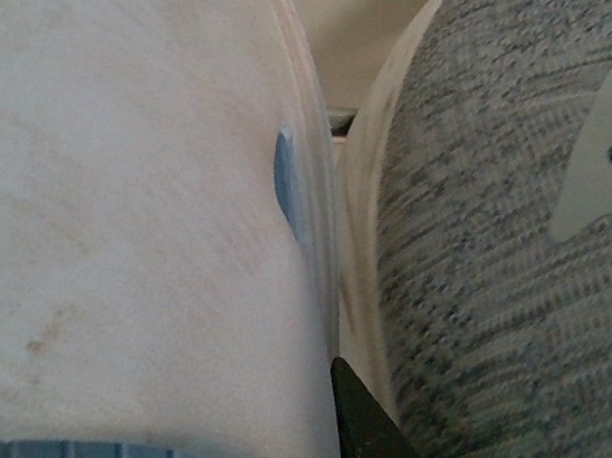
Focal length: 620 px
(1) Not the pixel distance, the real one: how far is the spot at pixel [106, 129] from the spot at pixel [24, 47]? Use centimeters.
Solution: 1.3 cm
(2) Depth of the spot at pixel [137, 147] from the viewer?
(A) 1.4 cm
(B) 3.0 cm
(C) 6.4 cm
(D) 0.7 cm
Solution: C
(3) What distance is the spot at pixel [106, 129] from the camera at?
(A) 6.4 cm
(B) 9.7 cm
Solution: A
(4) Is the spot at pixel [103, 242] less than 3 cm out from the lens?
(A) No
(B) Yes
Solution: A
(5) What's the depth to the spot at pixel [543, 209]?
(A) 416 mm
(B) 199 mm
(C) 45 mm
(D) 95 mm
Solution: D
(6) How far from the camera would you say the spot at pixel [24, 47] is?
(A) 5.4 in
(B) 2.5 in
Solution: B
